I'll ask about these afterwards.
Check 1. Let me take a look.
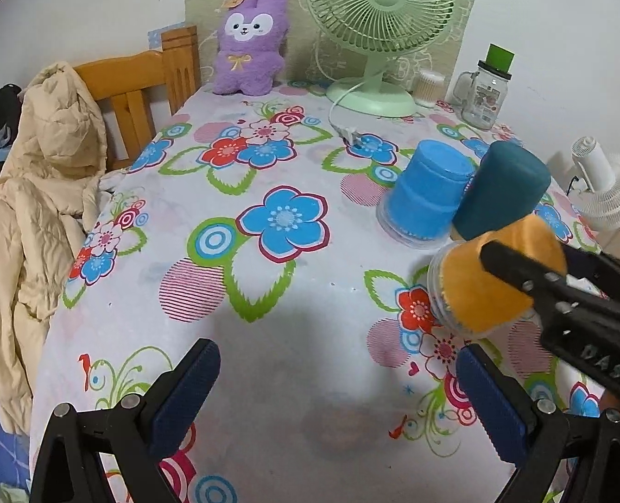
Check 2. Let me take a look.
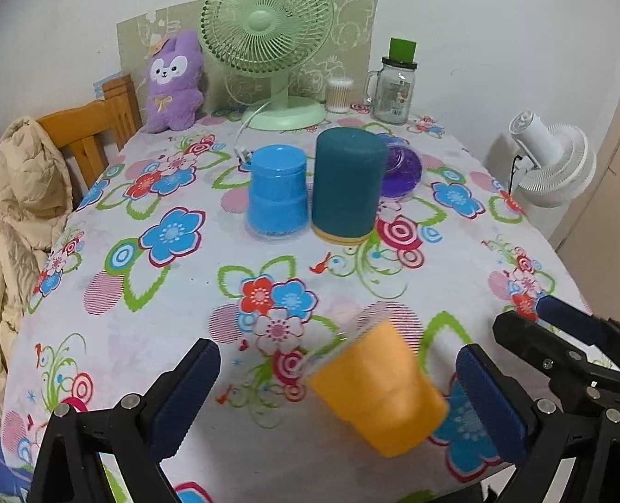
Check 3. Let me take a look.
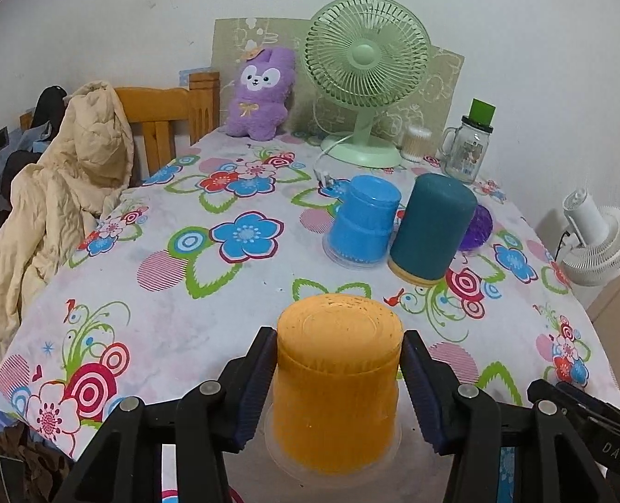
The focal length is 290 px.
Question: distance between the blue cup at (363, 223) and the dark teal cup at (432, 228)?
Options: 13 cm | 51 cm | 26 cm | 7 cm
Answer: 7 cm

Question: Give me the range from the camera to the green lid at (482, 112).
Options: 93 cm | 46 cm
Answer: 46 cm

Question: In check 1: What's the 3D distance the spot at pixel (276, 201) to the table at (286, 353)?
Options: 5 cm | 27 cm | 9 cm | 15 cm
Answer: 15 cm

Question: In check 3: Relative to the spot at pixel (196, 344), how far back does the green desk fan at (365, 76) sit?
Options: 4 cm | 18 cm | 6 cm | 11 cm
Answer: 18 cm

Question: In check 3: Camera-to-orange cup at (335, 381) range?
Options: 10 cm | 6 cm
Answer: 10 cm

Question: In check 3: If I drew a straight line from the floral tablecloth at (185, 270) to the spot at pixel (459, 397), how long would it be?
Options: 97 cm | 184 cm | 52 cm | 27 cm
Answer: 27 cm

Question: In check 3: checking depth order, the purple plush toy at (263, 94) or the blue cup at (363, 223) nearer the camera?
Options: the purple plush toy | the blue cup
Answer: the blue cup

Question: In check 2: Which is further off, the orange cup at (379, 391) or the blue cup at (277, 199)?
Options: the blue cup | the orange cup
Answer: the blue cup

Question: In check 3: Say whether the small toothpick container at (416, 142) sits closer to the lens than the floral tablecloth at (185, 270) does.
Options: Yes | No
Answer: No

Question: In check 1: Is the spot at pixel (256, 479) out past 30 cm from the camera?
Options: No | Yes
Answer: No

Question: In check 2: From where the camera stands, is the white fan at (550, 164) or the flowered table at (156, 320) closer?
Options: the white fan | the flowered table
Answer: the flowered table

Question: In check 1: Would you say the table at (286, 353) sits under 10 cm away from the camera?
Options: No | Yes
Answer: No

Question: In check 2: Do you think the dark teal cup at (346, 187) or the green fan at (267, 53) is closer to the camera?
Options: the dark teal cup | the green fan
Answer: the dark teal cup

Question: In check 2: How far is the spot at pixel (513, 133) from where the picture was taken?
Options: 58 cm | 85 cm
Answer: 58 cm

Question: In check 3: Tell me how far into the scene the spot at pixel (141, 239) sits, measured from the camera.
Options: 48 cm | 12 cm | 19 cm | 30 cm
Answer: 30 cm

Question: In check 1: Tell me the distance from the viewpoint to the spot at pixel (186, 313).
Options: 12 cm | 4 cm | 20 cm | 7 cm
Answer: 20 cm

